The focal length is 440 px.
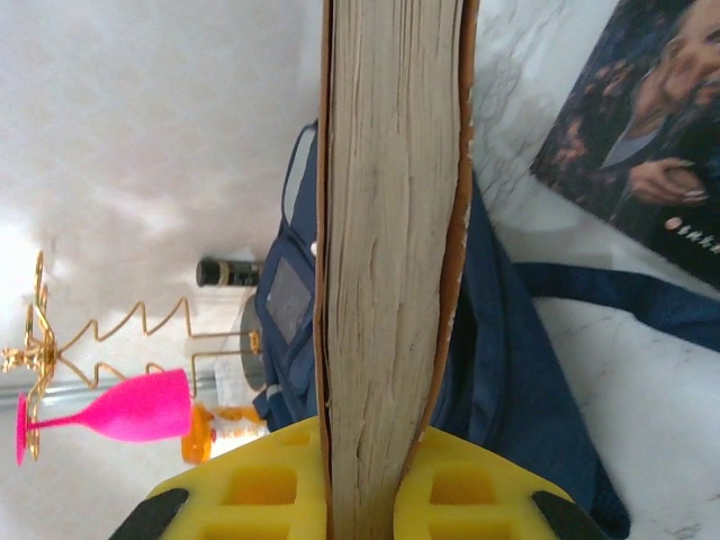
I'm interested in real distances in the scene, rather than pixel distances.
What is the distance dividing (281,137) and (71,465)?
2.436 feet

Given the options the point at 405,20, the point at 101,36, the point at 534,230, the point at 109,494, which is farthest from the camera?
the point at 109,494

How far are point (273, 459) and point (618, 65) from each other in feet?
0.872

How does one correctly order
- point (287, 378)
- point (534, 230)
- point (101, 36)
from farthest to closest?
point (287, 378), point (101, 36), point (534, 230)

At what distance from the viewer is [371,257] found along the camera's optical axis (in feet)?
0.182

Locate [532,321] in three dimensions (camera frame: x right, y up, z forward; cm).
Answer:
(10.0, -2.8, 25.6)

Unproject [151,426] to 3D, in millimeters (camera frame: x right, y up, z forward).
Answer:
(-245, -180, 516)

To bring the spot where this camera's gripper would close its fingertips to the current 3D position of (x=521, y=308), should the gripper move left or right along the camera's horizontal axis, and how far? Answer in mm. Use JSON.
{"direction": "right", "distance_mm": 94}

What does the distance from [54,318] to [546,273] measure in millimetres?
721

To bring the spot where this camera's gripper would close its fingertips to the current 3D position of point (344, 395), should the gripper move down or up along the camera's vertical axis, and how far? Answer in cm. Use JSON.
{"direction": "up", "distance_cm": 2.0}

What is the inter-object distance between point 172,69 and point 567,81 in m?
0.350

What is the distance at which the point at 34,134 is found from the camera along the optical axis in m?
0.427

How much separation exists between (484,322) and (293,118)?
1.211 ft

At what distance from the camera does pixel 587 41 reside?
0.873 feet

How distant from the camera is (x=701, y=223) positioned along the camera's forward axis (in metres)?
0.199

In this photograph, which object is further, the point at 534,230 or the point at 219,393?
the point at 219,393

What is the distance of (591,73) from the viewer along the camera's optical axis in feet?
0.819

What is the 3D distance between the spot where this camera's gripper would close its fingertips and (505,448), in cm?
17.7

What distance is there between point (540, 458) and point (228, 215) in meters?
0.505

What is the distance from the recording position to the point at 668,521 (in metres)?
0.222

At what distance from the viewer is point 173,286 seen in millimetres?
710

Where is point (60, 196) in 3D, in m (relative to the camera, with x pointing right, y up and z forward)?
(-0.340, 0.088, 0.497)

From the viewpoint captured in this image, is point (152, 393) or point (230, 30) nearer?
point (230, 30)

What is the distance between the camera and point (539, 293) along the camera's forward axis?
0.942 ft

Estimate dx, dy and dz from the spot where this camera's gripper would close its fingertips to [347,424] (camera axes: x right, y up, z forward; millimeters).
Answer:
(-2, 16, -34)

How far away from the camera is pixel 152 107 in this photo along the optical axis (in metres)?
0.446
